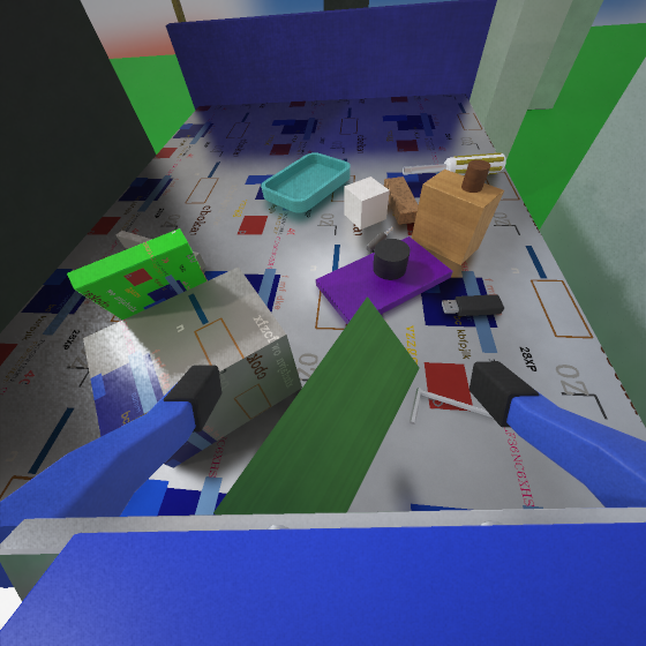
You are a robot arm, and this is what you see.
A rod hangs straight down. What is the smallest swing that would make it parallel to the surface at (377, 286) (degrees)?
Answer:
90 deg
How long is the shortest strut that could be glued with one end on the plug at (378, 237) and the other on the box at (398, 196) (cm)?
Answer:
1.5 centimetres
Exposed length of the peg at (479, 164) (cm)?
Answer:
2.1 centimetres
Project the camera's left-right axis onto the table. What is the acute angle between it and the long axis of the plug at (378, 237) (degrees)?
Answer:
49 deg
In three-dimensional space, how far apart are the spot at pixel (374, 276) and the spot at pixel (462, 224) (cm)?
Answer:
9.4 centimetres
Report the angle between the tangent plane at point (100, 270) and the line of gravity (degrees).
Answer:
68 deg
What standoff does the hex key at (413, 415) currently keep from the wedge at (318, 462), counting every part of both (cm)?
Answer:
0.5 centimetres
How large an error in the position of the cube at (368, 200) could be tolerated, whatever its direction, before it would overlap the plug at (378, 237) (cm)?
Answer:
2.1 centimetres
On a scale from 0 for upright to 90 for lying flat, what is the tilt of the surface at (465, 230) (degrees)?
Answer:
0 deg
